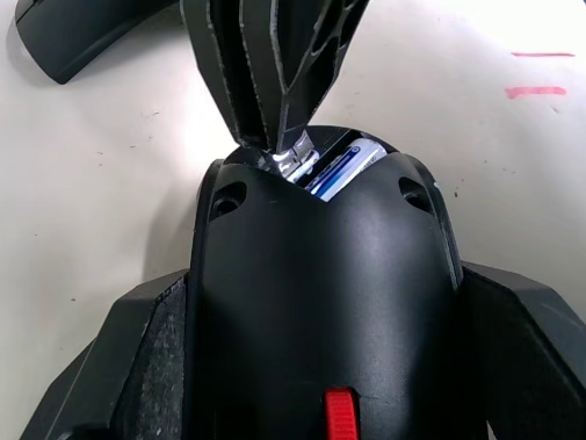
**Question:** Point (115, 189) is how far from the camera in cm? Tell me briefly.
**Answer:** Estimated at 12.8 cm.

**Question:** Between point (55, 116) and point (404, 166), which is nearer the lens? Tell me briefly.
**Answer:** Point (404, 166), it seems.

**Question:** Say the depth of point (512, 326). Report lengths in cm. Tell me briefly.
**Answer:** Looks like 7.0 cm.

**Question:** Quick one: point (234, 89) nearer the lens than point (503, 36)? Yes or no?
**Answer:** yes

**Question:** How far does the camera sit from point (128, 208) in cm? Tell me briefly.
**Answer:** Around 12.5 cm.

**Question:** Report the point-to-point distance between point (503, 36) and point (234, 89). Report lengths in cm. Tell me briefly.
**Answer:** That's roughly 13.1 cm.

